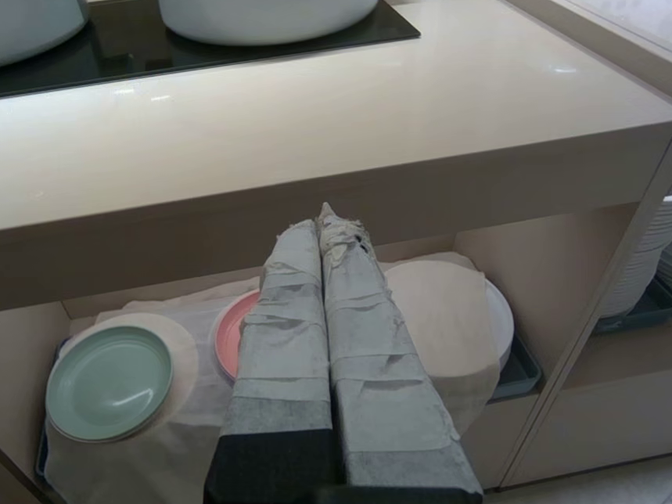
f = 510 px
Along the viewing direction, how far away is the pale green plate near (109, 382)?

0.727 m.

Need to know how much deeper the point at (660, 233) is than the point at (549, 110).

0.299 m.

Depth reading at the counter near (243, 156)?

0.448 m.

The counter near (243, 156) from the pale green plate near (109, 382), distance?

0.480 m.

what's the real distance the point at (636, 280) to the point at (660, 233)

0.103 m.

How far away does the point at (96, 437) sit from the point where this was shot?

0.659 m.

